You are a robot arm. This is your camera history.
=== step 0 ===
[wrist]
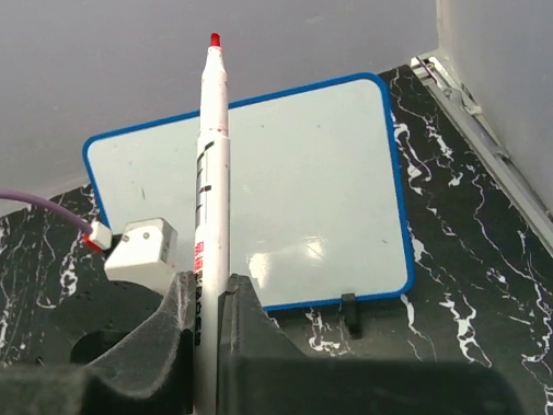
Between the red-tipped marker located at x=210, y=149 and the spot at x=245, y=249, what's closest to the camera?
the red-tipped marker located at x=210, y=149

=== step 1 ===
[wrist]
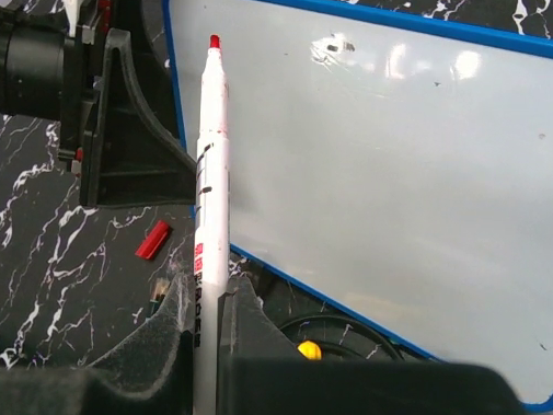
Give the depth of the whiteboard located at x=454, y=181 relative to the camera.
0.243 metres

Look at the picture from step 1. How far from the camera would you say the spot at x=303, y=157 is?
0.302 metres

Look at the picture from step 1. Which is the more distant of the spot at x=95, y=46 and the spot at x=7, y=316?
the spot at x=7, y=316

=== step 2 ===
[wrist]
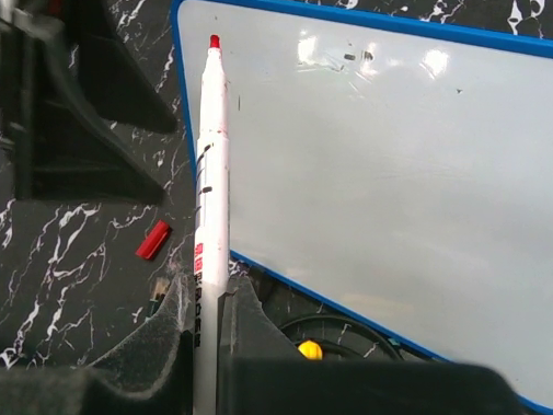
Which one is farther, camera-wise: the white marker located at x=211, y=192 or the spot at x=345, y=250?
the spot at x=345, y=250

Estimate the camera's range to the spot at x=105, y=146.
0.262 metres

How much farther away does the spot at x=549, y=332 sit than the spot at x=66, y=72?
0.037 metres

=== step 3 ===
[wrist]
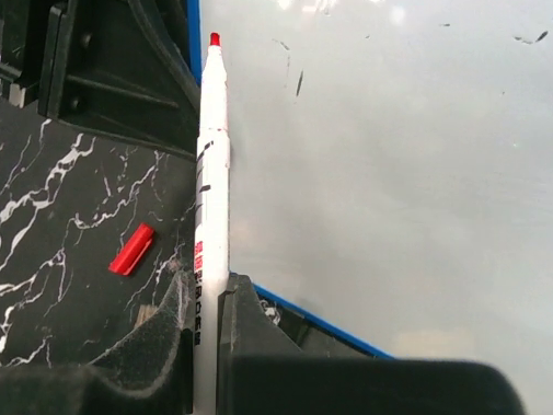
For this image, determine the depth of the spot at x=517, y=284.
0.199 metres

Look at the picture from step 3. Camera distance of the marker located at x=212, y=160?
0.138 metres

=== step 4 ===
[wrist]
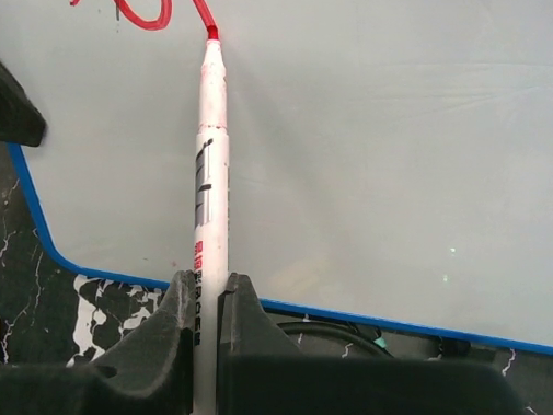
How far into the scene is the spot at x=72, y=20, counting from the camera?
0.147 metres

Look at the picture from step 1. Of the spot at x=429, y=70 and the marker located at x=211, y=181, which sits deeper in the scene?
the spot at x=429, y=70

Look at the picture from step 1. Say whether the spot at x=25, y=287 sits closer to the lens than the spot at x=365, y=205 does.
no

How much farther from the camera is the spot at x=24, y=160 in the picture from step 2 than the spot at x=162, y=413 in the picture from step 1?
0.192 metres

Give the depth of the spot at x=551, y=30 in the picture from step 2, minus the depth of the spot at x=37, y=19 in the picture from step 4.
0.268 metres

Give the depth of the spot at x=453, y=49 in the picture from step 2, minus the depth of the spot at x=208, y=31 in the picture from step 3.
0.029 metres

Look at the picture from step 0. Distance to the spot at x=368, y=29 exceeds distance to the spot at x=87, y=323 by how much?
0.385 metres

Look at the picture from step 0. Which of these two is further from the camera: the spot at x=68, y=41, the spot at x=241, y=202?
the spot at x=68, y=41

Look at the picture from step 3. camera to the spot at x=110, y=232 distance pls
0.354 metres

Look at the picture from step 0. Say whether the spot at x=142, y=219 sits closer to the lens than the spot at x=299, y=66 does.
yes

